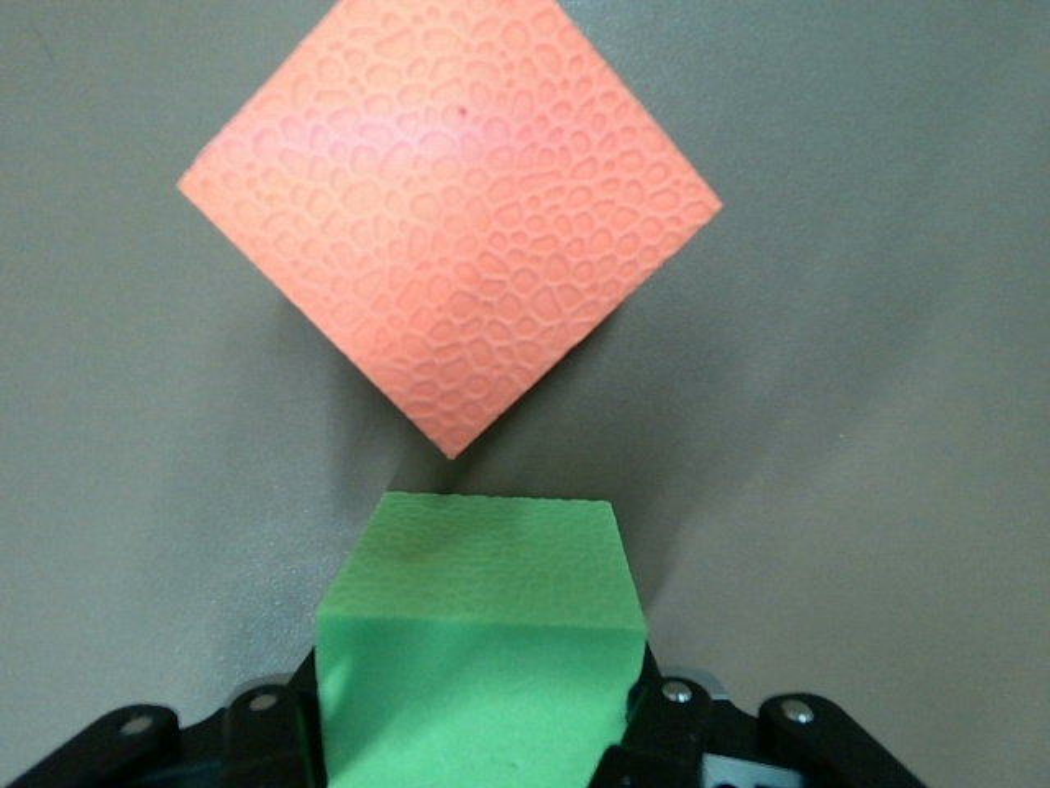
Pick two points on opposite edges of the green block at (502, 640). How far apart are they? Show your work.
True size ≈ 5.8 cm
Endpoints: (317, 640), (645, 640)
Size in the image = 645 - 317 = 328 px
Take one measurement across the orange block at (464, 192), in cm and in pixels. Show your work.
True size ≈ 5.7 cm
Endpoints: (309, 36), (596, 324)
Size in the image = √((596 - 309)² + (324 - 36)²) = 407 px
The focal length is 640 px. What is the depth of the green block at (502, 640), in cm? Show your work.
Distance from the camera = focal length · true size / size in the image = 640 · 5.8 / 328 = 11.3 cm
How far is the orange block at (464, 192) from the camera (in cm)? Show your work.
Distance from the camera = focal length · true size / size in the image = 640 · 5.7 / 407 = 9.0 cm
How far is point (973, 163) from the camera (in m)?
0.155
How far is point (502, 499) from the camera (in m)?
0.166
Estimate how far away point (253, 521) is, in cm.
16.8
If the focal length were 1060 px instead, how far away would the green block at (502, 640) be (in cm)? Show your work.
Distance from the camera = focal length · true size / size in the image = 1060 · 5.8 / 328 = 18.7 cm
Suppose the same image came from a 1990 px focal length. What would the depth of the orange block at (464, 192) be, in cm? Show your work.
Distance from the camera = focal length · true size / size in the image = 1990 · 5.7 / 407 = 27.9 cm
